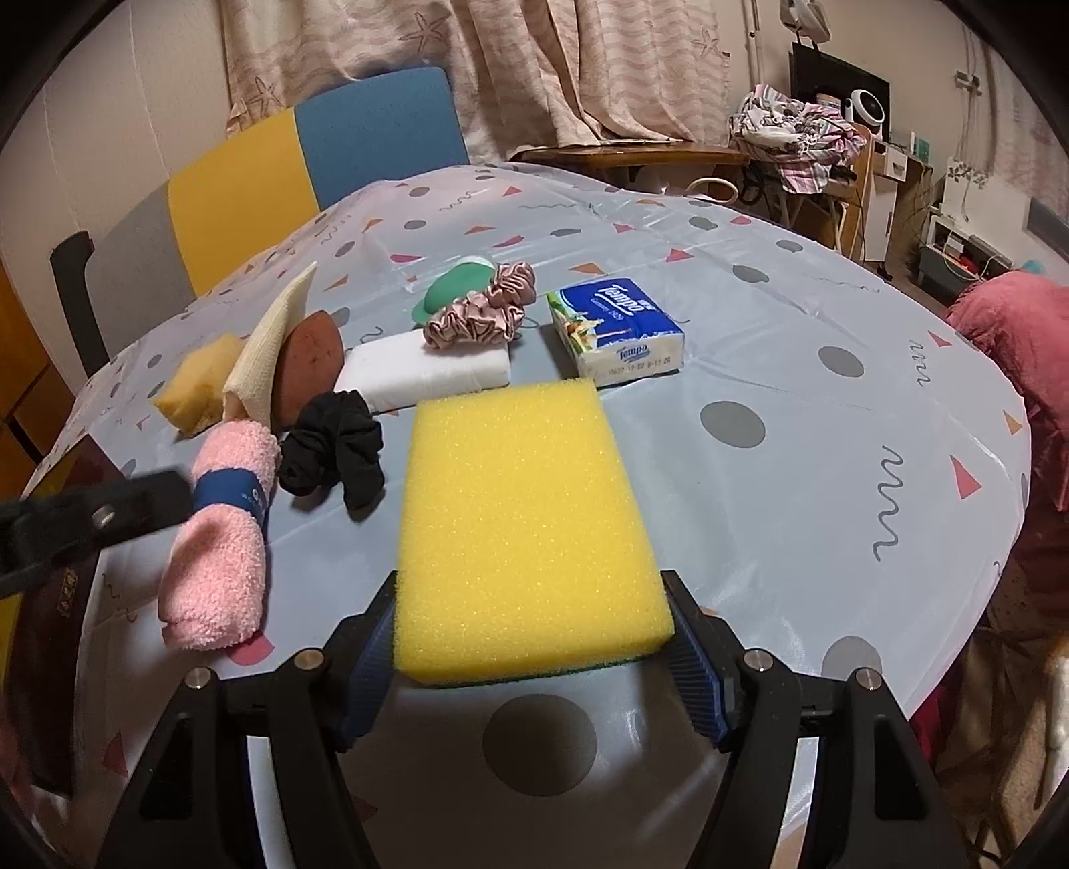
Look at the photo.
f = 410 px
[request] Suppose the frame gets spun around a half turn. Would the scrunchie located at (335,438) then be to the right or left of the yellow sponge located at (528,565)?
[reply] Right.
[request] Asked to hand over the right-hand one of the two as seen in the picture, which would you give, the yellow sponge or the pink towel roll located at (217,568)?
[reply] The yellow sponge.
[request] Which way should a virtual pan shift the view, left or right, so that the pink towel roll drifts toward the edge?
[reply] Right.
